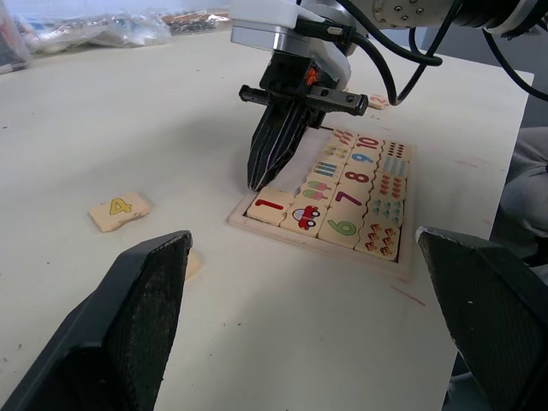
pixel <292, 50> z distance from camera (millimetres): 206
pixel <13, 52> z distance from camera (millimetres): 464
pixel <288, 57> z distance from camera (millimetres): 237
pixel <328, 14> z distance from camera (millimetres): 256
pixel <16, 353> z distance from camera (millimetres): 163
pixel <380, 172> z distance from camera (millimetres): 315
